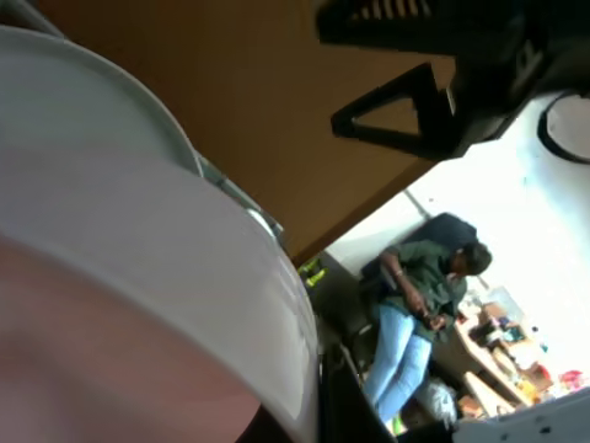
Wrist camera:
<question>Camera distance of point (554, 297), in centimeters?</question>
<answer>264</answer>
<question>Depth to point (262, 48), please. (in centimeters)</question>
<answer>59</answer>
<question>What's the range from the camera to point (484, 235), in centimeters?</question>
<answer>251</answer>
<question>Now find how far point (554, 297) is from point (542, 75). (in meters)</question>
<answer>3.04</answer>
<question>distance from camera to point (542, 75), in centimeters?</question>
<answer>18</answer>
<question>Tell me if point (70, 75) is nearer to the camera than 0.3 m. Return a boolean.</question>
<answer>true</answer>
